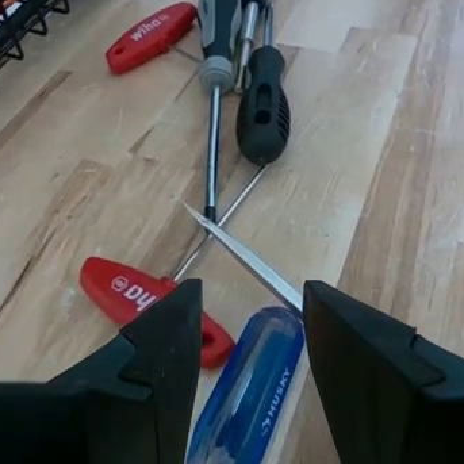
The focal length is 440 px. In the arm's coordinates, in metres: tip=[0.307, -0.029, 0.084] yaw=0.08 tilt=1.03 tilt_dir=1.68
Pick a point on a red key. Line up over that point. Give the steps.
Red key: pixel (149, 38)
Where the gripper would land: (252, 385)
Offset right in the image ≈ -0.054 m
Offset up in the image ≈ 0.224 m
Image right, in the arm's axes = (cos(yaw), sin(yaw)) = (cos(0.08), sin(0.08)) = (0.997, 0.080)
Image up, in the arm's axes = (-sin(yaw), cos(yaw)) = (-0.080, 0.997)
Move = offset right · image right + offset up · image up = -0.054 · (0.997, 0.080) + 0.224 · (-0.080, 0.997) = (-0.072, 0.219) m
Goal = tip + move = (0.307, -0.029) + (-0.072, 0.219) = (0.235, 0.190) m
Length of the move = √((-0.072)² + 0.219²) = 0.231 m
Lined up before moving (within 0.02 m)? 0.231 ≥ 0.02, so no
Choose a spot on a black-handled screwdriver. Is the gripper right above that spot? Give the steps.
Black-handled screwdriver: pixel (264, 107)
Where the gripper would land: (252, 385)
Offset right in the image ≈ 0.015 m
Offset up in the image ≈ 0.137 m
Image right, in the arm's axes = (cos(yaw), sin(yaw)) = (cos(0.08), sin(0.08)) = (0.997, 0.080)
Image up, in the arm's axes = (-sin(yaw), cos(yaw)) = (-0.080, 0.997)
Move = offset right · image right + offset up · image up = 0.015 · (0.997, 0.080) + 0.137 · (-0.080, 0.997) = (0.004, 0.138) m
Goal = tip + move = (0.307, -0.029) + (0.004, 0.138) = (0.311, 0.109) m
Length of the move = √(0.004² + 0.138²) = 0.138 m
Lined up (within 0.02 m)? 0.138 ≥ 0.02, so no
